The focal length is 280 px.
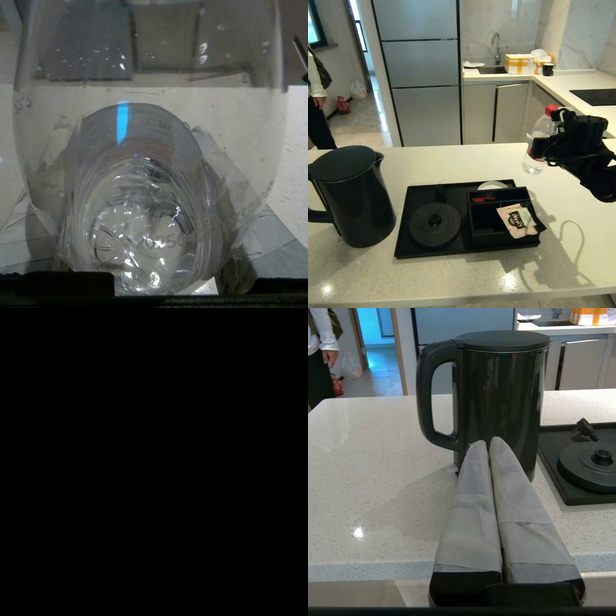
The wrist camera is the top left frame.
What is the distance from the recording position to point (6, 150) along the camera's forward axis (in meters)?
0.36

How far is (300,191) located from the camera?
326 mm

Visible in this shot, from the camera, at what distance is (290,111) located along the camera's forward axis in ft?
1.33

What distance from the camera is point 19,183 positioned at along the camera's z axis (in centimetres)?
32.3

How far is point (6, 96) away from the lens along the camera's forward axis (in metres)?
0.43
